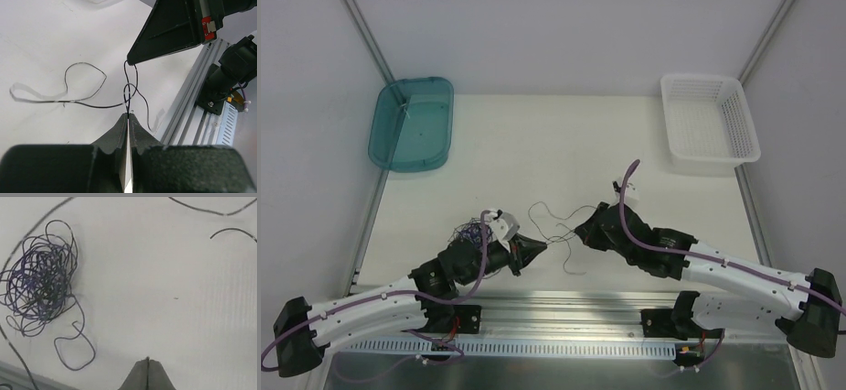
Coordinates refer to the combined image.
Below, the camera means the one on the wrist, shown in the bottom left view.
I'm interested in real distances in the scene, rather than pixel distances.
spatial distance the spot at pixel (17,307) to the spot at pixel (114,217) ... 7.3 inches
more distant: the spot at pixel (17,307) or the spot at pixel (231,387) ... The spot at pixel (17,307)
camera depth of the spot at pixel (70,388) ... 17.1 inches
